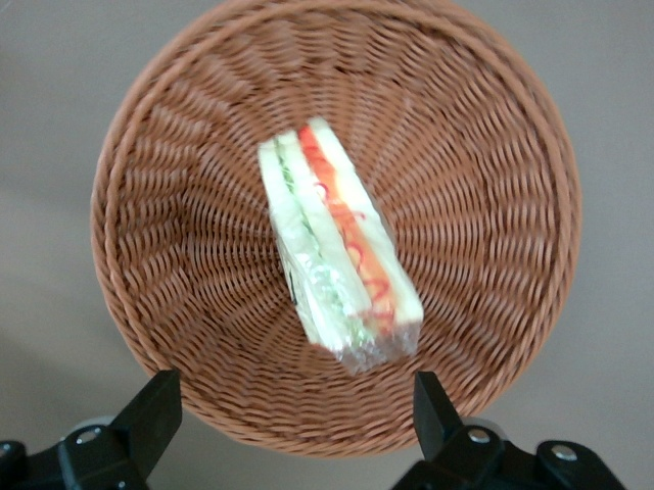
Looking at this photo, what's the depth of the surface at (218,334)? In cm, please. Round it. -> 28 cm.
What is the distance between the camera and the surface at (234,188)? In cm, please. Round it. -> 27 cm.
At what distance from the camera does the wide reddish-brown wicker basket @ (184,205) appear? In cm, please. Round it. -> 27 cm.
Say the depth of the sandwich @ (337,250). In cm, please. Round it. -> 18 cm.
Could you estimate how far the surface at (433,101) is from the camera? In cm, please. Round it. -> 26 cm.
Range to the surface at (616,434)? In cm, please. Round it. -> 33 cm.
